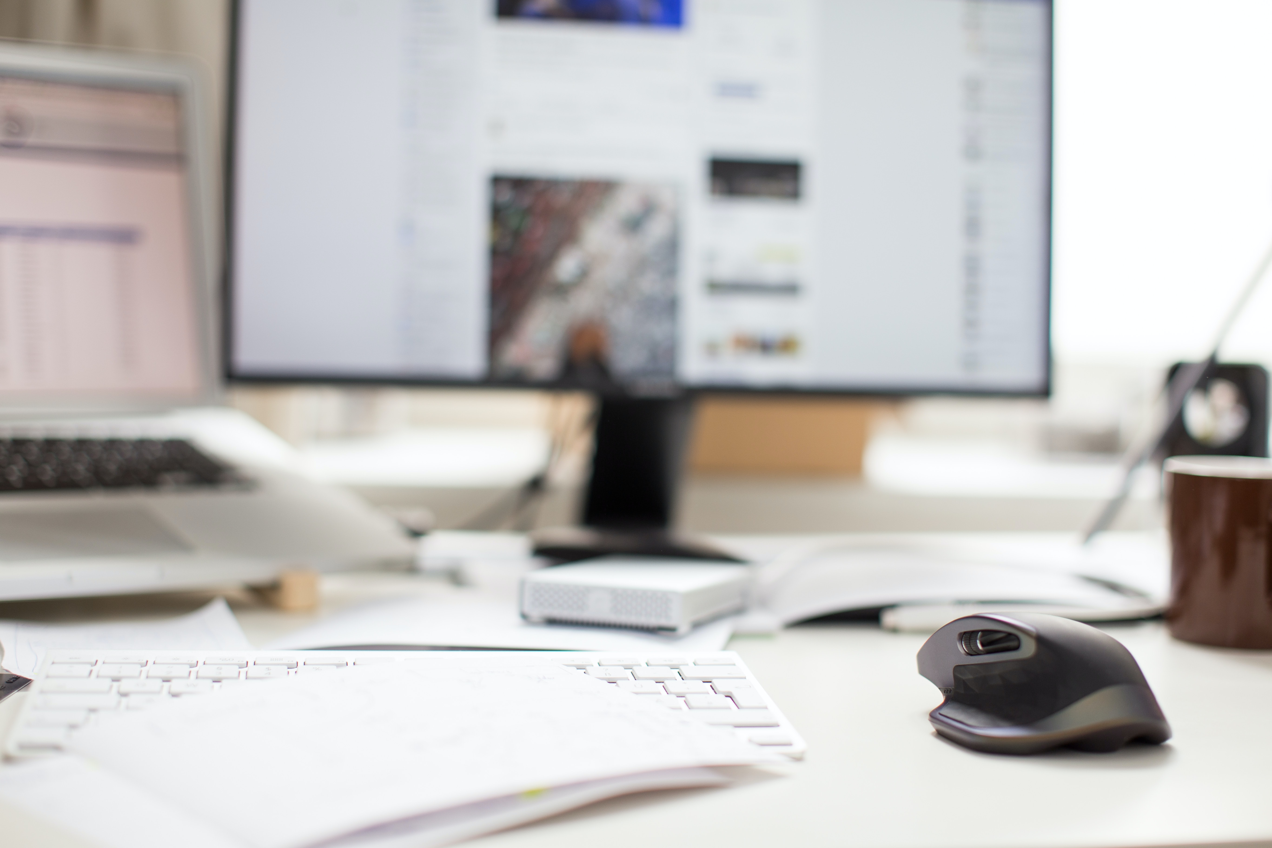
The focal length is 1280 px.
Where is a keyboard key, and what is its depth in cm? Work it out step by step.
Position in the image: (738, 717)
Edge pixels: (692, 713), (779, 722)
Size in the image = √((779 - 692)² + (722 - 713)²) = 87 px
Physical size ≈ 3.7 cm
Distance = focal length × physical size / size in the image = 1280 × 3.7 / 87 = 54.4 cm
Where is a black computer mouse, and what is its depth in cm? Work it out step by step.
Position in the image: (1038, 687)
Edge pixels: (919, 664), (1160, 707)
Size in the image = √((1160 - 919)² + (707 - 664)²) = 245 px
Physical size ≈ 10.5 cm
Distance = focal length × physical size / size in the image = 1280 × 10.5 / 245 = 54.9 cm
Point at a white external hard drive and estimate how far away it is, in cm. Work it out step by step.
Position in the image: (636, 593)
Edge pixels: (522, 595), (746, 590)
Size in the image = √((746 - 522)² + (595 - 590)²) = 224 px
Physical size ≈ 12.6 cm
Distance = focal length × physical size / size in the image = 1280 × 12.6 / 224 = 72.0 cm
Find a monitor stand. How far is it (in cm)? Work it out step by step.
Position in the image: (632, 487)
Edge pixels: (609, 553), (663, 398)
Size in the image = √((663 - 609)² + (553 - 398)²) = 164 px
Physical size ≈ 12.4 cm
Distance = focal length × physical size / size in the image = 1280 × 12.4 / 164 = 96.8 cm
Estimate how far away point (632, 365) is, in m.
0.91
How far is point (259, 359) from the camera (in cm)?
89.2
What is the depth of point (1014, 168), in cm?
92.1
